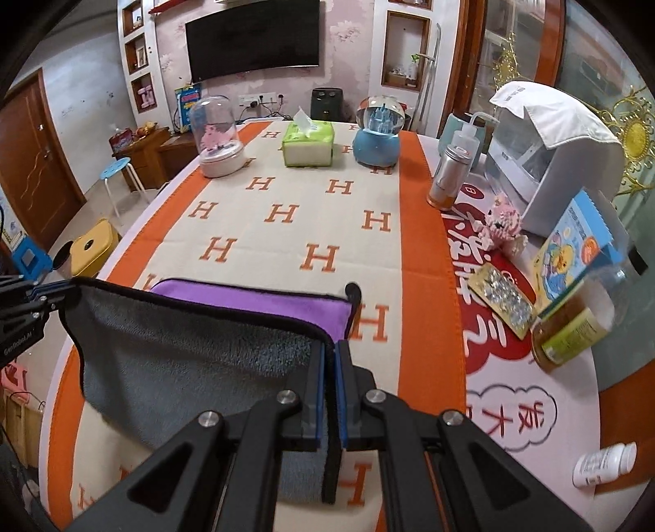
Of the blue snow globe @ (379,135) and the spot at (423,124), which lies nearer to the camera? The blue snow globe @ (379,135)
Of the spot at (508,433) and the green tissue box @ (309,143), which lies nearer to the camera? The spot at (508,433)
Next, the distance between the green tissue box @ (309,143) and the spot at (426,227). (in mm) 270 millimetres
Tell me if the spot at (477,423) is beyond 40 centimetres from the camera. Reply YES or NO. NO
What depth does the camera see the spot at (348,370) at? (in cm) 9 centimetres
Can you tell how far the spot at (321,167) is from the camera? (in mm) 474 millimetres
